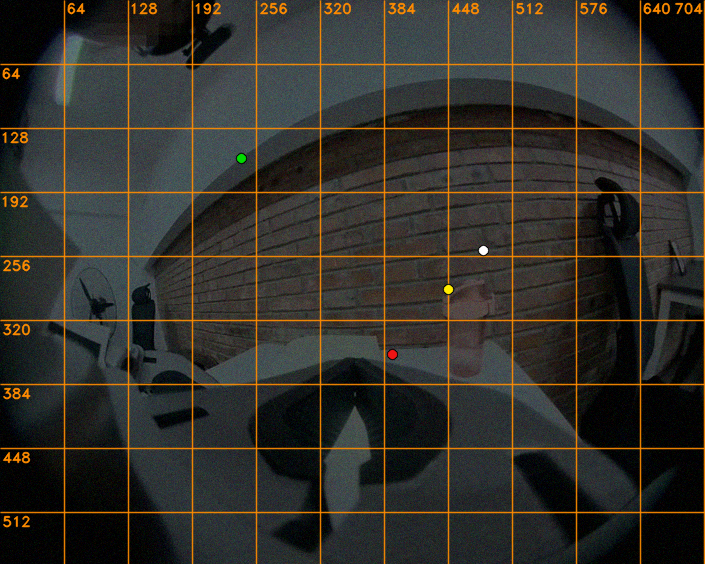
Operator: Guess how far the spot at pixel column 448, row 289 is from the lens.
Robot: approximately 392 millimetres
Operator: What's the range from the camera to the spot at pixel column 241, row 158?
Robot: approximately 432 millimetres
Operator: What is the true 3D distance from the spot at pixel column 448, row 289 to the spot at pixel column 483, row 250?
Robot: approximately 134 millimetres
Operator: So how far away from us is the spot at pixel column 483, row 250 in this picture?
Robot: approximately 359 millimetres
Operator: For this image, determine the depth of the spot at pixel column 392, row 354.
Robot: approximately 422 millimetres
